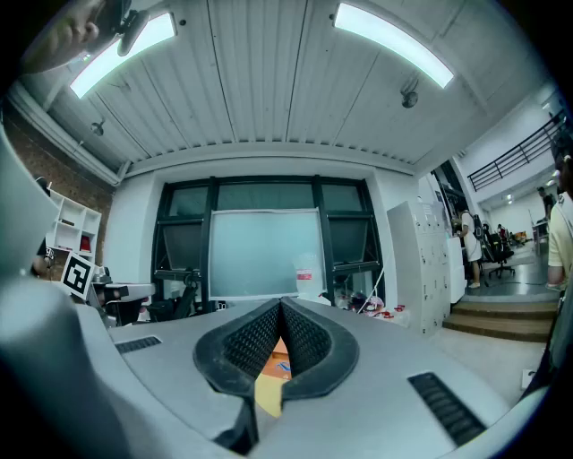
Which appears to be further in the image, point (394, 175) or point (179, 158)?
point (394, 175)

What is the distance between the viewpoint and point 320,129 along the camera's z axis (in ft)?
4.931

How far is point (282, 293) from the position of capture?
1707 mm

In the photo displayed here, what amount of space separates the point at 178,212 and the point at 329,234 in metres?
2.379

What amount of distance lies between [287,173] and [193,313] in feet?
8.075

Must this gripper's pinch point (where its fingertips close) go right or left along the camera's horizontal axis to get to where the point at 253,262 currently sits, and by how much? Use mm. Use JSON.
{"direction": "left", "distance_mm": 408}

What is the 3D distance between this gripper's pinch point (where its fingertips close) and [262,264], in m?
1.720

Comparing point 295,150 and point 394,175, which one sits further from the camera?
point 394,175

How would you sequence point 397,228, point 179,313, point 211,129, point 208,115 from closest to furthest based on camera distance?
point 179,313
point 208,115
point 211,129
point 397,228

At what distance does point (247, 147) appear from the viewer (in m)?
1.646

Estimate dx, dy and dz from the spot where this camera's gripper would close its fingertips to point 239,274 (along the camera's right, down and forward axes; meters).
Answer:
(-0.594, 0.513, 1.589)

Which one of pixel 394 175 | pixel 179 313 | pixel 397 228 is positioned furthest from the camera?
pixel 394 175

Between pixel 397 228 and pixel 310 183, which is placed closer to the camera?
pixel 397 228

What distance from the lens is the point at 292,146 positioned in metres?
1.717

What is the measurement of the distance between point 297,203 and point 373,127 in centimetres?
156.7

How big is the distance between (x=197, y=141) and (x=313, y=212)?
1961 mm

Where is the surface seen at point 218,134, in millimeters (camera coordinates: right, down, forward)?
(-881, -1273, 1455)

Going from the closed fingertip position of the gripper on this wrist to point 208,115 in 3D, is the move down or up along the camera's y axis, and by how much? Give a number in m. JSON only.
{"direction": "up", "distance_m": 1.401}

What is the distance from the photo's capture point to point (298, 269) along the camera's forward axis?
1279 millimetres

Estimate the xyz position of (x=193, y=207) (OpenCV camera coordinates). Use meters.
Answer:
(-1.449, -0.385, 1.905)

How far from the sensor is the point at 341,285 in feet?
7.091

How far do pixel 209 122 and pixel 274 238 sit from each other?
1718mm

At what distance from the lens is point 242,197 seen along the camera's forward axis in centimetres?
200.8

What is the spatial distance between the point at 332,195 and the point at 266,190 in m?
1.102

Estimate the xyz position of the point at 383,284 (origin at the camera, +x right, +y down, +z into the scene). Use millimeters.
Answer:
(1505, 807, 1732)

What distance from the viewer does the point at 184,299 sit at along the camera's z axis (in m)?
1.088

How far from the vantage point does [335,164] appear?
181.5cm
